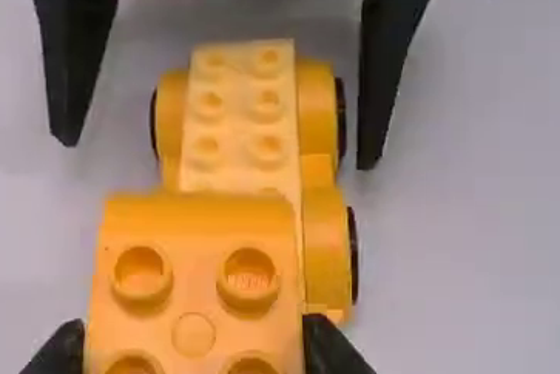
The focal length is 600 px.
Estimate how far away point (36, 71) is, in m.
0.251
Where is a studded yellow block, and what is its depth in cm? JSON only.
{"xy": [195, 370], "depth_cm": 8.4}
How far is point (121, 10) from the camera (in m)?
0.267
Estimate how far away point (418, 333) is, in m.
0.163
